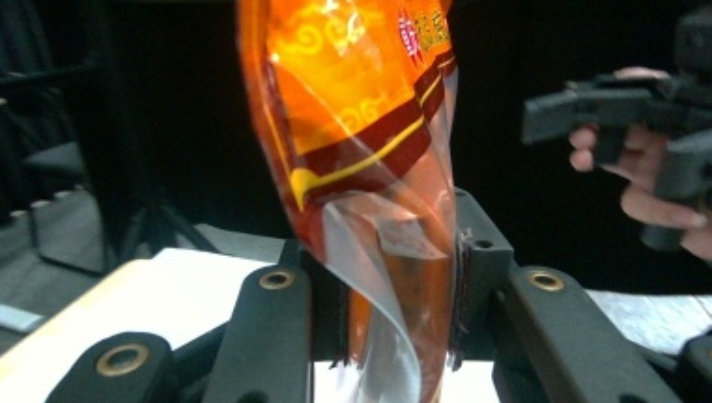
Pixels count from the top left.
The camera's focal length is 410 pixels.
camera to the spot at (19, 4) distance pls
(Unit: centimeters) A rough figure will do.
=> 188
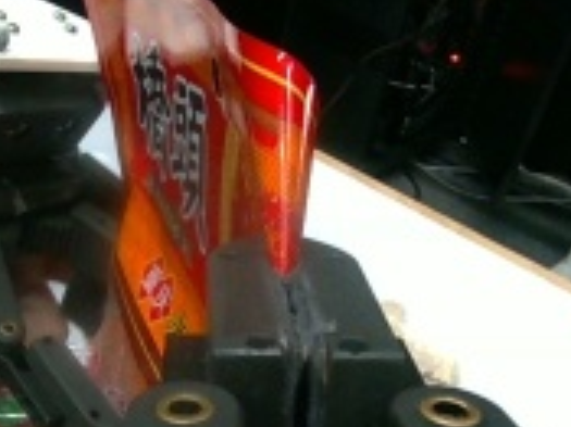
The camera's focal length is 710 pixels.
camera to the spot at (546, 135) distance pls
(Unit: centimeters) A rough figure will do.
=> 217
